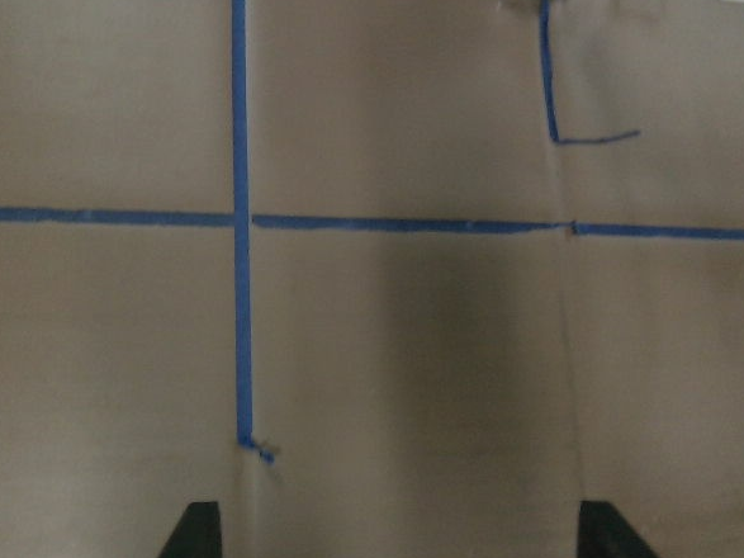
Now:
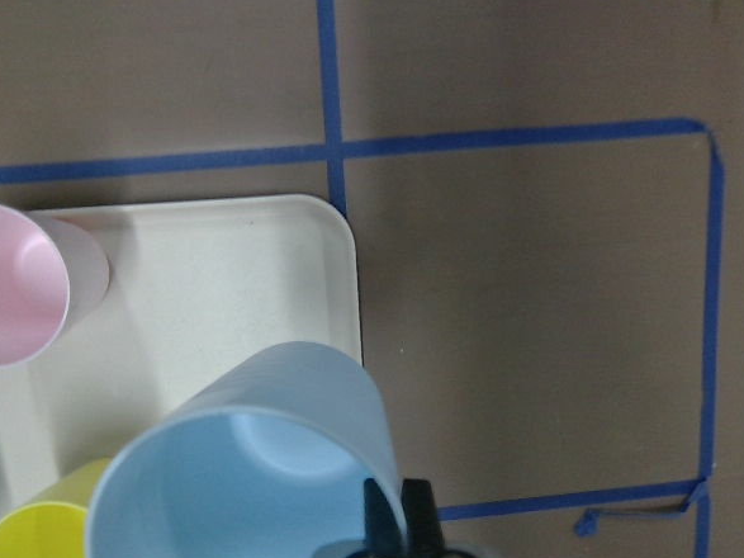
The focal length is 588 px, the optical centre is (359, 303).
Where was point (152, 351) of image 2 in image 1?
out of view
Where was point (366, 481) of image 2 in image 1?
on the gripper
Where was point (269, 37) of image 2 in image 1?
out of view
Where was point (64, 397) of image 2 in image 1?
out of view
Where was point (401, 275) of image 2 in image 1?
out of view
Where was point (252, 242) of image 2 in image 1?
out of view
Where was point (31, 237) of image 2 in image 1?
out of view
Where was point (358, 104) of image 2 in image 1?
out of view
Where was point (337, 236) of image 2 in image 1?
out of view
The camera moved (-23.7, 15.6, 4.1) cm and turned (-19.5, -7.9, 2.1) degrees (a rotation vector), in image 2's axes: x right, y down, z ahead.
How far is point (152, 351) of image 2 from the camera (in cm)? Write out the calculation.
Match in image 1: out of view, so can't triangulate
Estimated depth ≈ 36.2 cm
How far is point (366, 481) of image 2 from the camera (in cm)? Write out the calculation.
Match in image 1: it moves with the camera, so can't triangulate
Estimated depth ≈ 15.6 cm
